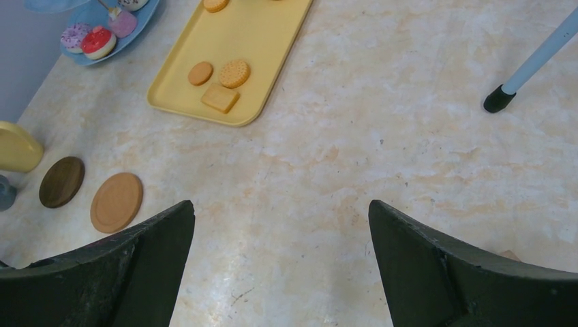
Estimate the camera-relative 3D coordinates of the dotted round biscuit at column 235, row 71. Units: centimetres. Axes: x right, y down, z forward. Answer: (-7.9, -13.9, 43.4)
